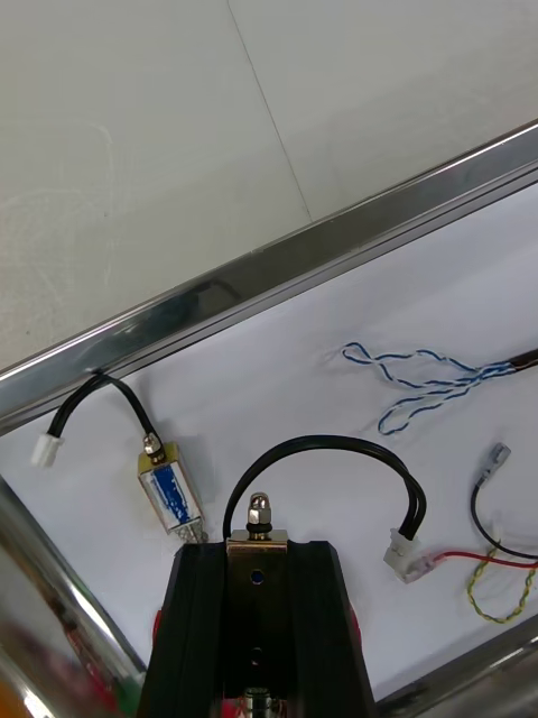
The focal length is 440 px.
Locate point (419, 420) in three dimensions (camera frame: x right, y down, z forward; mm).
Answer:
(69, 31, 189)

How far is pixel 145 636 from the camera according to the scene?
0.190 m

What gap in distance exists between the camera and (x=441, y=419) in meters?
0.191

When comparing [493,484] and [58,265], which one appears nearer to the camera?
[58,265]

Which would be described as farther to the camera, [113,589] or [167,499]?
[113,589]

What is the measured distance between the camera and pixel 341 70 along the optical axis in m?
0.153

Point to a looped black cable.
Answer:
[326,445]

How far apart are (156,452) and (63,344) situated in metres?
0.053

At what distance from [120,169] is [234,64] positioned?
0.171 feet

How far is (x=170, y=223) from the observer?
0.154m

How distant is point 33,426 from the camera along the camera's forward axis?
0.518 feet

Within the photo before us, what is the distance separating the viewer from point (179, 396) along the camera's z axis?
0.167 meters

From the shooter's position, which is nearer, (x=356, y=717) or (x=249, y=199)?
(x=356, y=717)

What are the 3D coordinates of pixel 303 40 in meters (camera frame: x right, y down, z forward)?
(0.015, -0.105, 0.149)

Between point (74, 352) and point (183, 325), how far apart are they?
3.3 centimetres

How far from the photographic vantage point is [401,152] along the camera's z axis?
0.163 meters

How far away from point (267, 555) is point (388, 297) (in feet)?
0.365

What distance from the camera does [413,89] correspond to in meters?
0.160
